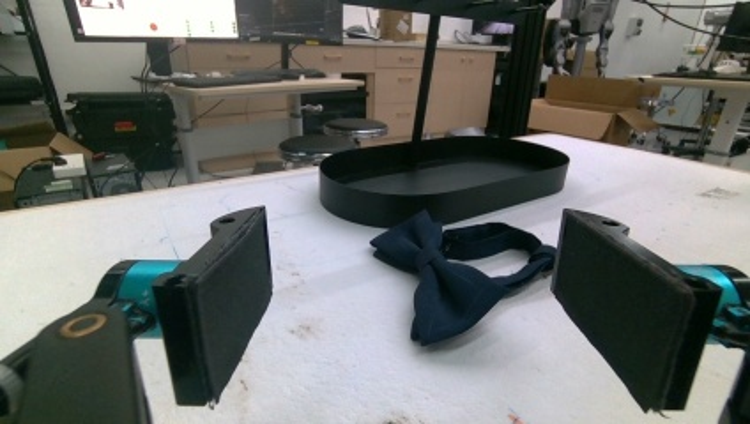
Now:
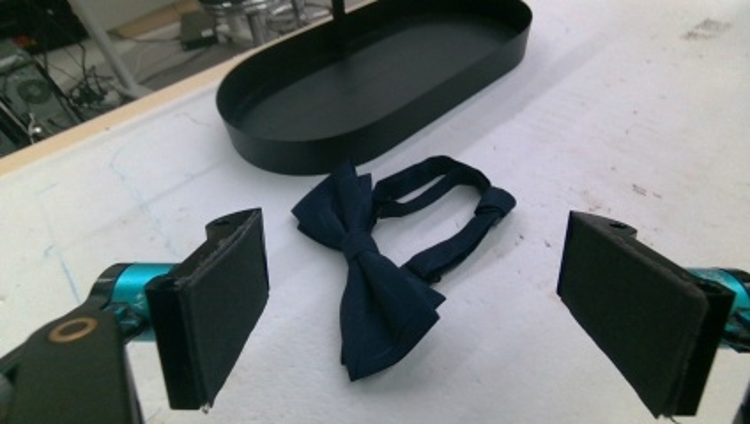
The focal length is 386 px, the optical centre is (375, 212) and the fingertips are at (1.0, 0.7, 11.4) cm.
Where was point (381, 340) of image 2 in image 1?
[450, 316]
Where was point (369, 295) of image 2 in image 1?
[442, 286]
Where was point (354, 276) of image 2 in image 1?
[428, 275]
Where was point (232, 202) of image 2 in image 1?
[318, 235]
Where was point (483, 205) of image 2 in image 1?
[536, 254]
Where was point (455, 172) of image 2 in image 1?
[511, 233]
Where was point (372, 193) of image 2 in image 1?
[442, 233]
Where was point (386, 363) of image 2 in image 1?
[454, 331]
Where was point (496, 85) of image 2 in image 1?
[539, 201]
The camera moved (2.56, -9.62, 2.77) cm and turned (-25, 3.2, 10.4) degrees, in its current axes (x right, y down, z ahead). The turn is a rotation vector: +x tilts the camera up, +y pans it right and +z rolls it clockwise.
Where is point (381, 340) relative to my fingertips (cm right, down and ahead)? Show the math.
Same point in image 1: (450, 316)
Lens distortion: small
With the camera's turn undone = (450, 316) rotated by (25, -3.2, -10.4) degrees = (429, 132)
Shift in y = 132 - 340 = -208 px
Pixels from centre = 132 - 212 = -80 px
Depth = (focal length * move down - pixels from centre * move ahead) / shift = (386 * (-9.62) - (-80) * 2.77) / (-208) = (-3713.32 - (-221.6)) / (-208) = -3491.72 / (-208) = 16.8 cm
Right of the camera = (x - centre x) * depth / focal length = (381 - 375) * 16.8 / 386 = 0.3 cm
Down from the camera = (y - centre y) * depth / focal length = (340 - 212) * 16.8 / 386 = 5.6 cm
From the fingertips = (right, down, depth) - fingertips = (0.3, 5.6, 16.8) - (1.0, 0.7, 11.4) = (-0.7, 4.9, 5.4) cm
Between the fingers? no
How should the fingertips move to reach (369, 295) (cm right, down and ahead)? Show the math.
Same point in image 1: (442, 286)
Lens distortion: small
With the camera's turn undone = (442, 286) rotated by (25, -3.2, -10.4) degrees = (418, 104)
Shift in y = 104 - 295 = -191 px
Pixels from centre = 104 - 212 = -108 px
Depth = (focal length * move down - pixels from centre * move ahead) / shift = (386 * (-9.62) - (-108) * 2.77) / (-191) = (-3713.32 - (-299.16)) / (-191) = -3414.16 / (-191) = 17.9 cm
Right of the camera = (x - centre x) * depth / focal length = (369 - 375) * 17.9 / 386 = -0.3 cm
Down from the camera = (y - centre y) * depth / focal length = (295 - 212) * 17.9 / 386 = 3.8 cm
From the fingertips = (right, down, depth) - fingertips = (-0.3, 3.8, 17.9) - (1.0, 0.7, 11.4) = (-1.3, 3.1, 6.5) cm
Between the fingers? no
